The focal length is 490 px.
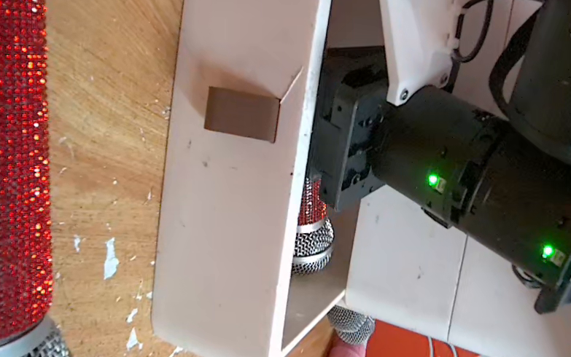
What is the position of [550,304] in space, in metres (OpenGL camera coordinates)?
(0.120, -0.053, -0.216)

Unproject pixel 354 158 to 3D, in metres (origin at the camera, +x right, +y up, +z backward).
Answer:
(0.037, 0.010, -0.254)

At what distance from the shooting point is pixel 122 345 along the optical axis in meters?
0.270

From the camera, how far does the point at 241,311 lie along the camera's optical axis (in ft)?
0.847

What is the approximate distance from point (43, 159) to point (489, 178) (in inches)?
7.07

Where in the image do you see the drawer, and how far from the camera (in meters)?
[246, 40], 0.241 meters

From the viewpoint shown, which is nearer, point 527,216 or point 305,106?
point 527,216

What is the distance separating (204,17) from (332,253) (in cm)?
16.4

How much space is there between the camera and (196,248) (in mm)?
266

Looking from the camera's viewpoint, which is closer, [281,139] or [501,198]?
[501,198]

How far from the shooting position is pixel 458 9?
26.8 centimetres

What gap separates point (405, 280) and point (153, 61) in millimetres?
191

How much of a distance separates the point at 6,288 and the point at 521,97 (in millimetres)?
197

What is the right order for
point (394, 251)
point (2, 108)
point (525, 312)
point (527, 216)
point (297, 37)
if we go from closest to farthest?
point (2, 108), point (527, 216), point (297, 37), point (525, 312), point (394, 251)

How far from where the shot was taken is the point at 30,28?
150mm

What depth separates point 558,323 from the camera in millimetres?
269

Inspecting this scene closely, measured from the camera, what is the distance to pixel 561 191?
200 mm

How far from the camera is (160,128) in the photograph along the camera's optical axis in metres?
0.260
